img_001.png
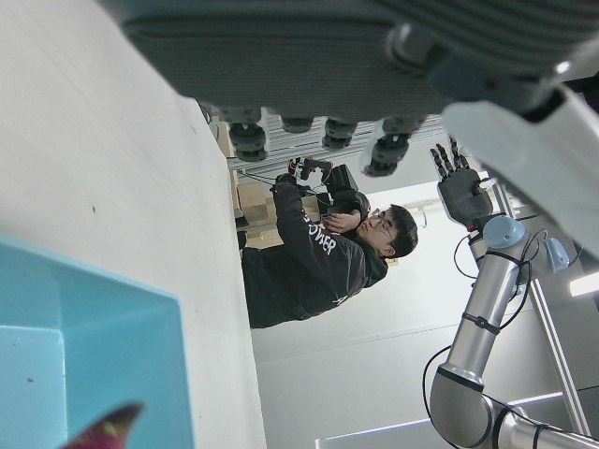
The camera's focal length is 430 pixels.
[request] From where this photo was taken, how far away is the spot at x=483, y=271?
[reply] 93.3 centimetres
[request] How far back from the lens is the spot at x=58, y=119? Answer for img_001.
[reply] 44.0 centimetres
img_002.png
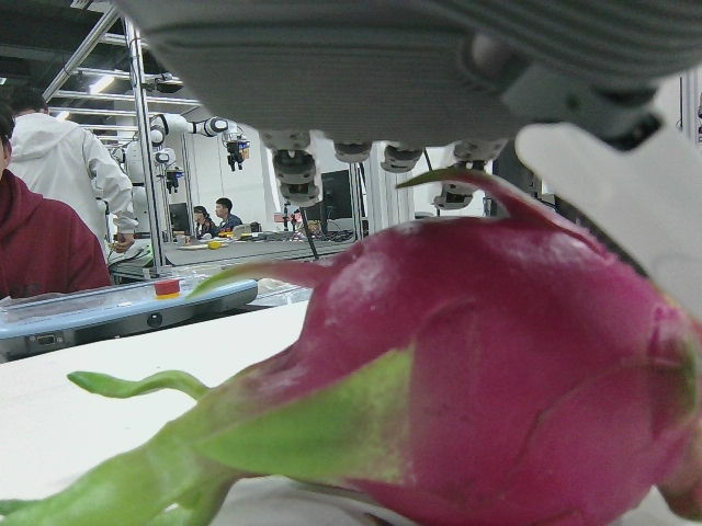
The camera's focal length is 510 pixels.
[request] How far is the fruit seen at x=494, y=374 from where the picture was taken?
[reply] 12.4 centimetres
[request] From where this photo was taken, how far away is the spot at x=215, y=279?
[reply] 17.8 centimetres
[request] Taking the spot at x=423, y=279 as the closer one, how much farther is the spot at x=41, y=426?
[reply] 14.2 centimetres
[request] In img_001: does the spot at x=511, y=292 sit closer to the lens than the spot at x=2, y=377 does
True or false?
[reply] false
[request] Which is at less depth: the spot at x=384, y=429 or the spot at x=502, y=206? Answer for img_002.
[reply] the spot at x=384, y=429
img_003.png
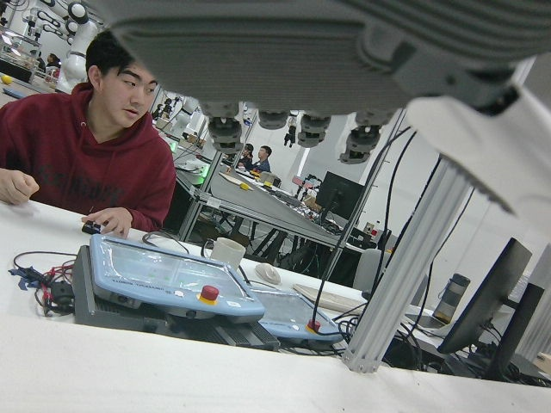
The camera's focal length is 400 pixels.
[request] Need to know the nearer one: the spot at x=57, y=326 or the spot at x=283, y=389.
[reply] the spot at x=57, y=326
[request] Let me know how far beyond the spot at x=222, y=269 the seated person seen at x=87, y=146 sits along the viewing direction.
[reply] 32.4 centimetres
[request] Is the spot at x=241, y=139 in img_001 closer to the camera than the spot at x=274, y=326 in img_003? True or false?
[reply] true
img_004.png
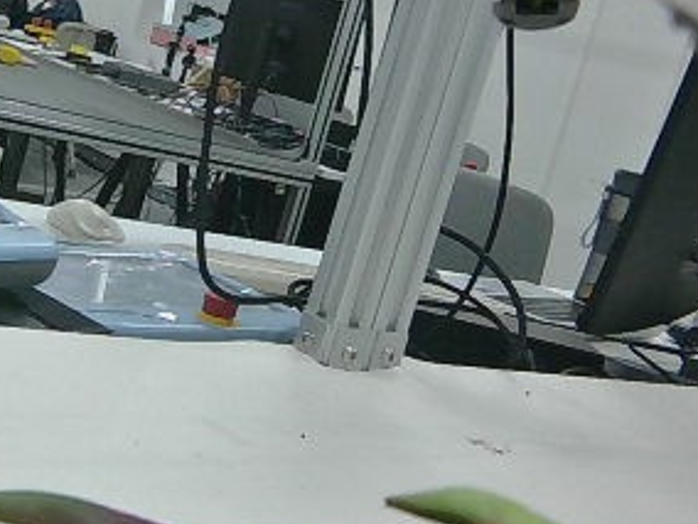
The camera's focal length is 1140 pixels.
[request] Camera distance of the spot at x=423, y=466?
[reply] 57.0 centimetres
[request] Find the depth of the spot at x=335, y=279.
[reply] 68.1 centimetres
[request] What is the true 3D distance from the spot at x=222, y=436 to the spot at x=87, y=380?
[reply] 7.0 centimetres
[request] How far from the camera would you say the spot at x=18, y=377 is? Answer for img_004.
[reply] 50.3 centimetres
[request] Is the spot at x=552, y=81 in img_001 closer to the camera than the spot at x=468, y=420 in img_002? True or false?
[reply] true
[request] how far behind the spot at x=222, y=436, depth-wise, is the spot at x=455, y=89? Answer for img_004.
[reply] 14.1 centimetres
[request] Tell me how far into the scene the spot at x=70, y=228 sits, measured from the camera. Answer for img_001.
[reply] 42.5 centimetres
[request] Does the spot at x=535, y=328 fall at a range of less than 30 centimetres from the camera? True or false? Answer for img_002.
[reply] true
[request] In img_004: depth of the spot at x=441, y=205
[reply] 69.1 centimetres
